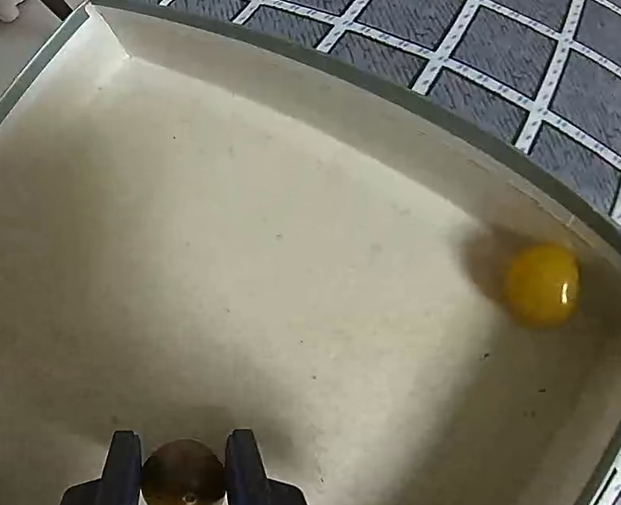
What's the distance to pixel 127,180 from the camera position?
160 mm
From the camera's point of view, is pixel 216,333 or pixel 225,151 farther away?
Pixel 225,151
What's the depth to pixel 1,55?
1053 mm
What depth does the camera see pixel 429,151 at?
132 mm
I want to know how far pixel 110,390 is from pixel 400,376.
87 mm
